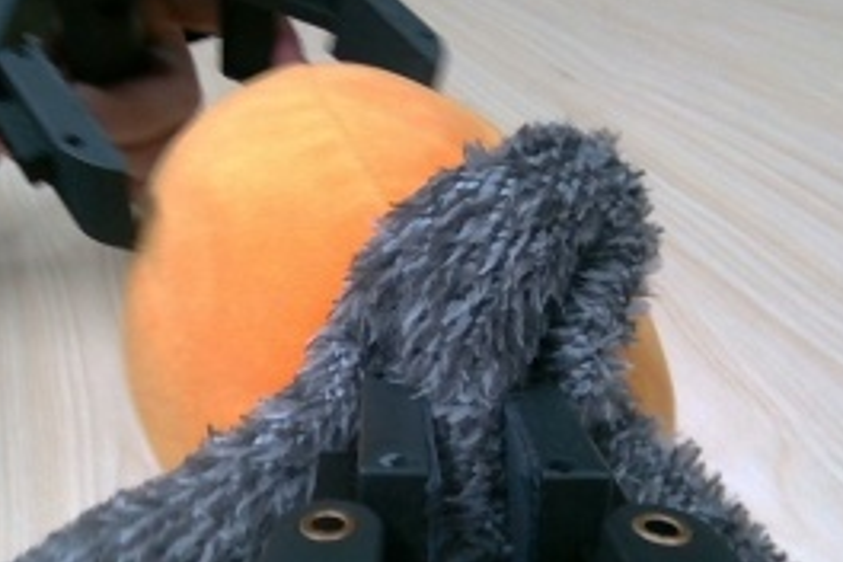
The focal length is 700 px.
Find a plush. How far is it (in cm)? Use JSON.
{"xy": [282, 180], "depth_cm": 12.3}
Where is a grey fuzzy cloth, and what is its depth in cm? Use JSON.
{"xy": [490, 304], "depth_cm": 8.7}
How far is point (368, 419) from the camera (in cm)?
8.2
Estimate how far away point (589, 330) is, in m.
0.094
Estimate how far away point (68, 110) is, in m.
0.141
